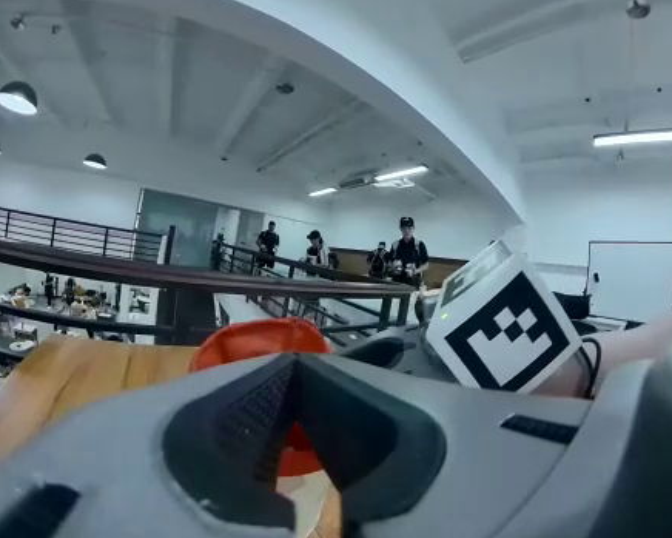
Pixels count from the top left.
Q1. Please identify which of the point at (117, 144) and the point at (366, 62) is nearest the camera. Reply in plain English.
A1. The point at (366, 62) is in front.

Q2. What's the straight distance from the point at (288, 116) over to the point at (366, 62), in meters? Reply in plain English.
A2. Somewhere around 3.30 m.

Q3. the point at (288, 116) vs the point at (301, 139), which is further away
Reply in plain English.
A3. It's the point at (301, 139).

